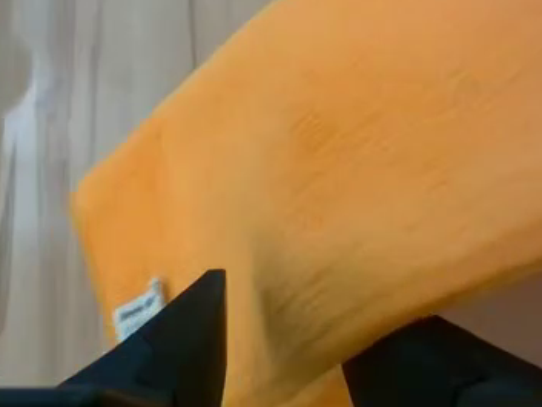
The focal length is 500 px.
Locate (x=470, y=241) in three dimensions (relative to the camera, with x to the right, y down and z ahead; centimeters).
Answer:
(3.7, 0.7, 9.7)

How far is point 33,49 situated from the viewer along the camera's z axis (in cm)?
26.9

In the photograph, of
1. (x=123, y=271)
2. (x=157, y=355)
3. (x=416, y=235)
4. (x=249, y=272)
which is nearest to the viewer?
(x=157, y=355)

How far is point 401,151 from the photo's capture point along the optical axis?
0.112 metres

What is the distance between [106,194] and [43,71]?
129mm

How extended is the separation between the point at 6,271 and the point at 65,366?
2.71 inches

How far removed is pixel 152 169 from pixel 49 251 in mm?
95

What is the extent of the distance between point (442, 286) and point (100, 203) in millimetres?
119

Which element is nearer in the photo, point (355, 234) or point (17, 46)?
point (355, 234)

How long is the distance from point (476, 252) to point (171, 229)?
87mm

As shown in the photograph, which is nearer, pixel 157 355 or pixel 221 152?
pixel 157 355

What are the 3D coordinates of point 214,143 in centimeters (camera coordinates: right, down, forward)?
(-1.7, -1.7, 14.5)

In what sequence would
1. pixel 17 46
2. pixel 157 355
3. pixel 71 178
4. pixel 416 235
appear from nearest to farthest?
pixel 157 355 < pixel 416 235 < pixel 71 178 < pixel 17 46

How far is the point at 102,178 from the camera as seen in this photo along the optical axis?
17.1 centimetres

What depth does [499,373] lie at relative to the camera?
63 millimetres

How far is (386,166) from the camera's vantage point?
0.368ft

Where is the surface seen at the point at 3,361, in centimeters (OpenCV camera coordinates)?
(-12.5, 7.4, 22.3)

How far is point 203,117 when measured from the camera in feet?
0.489

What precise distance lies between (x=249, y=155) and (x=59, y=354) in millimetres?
132

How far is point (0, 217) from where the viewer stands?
0.826 ft

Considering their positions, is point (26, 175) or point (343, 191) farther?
point (26, 175)

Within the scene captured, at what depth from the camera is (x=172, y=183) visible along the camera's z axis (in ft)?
0.502

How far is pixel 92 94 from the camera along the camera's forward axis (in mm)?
229
